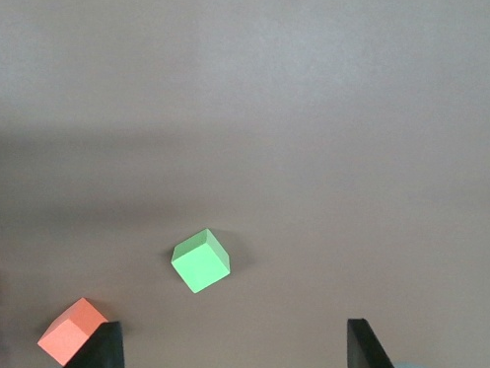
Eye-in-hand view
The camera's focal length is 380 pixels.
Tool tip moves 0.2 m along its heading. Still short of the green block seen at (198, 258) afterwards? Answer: yes
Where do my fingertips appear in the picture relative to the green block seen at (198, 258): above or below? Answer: below
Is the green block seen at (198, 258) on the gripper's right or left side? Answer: left
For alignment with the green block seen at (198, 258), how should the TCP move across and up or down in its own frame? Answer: left 0.074 m; down 0.085 m
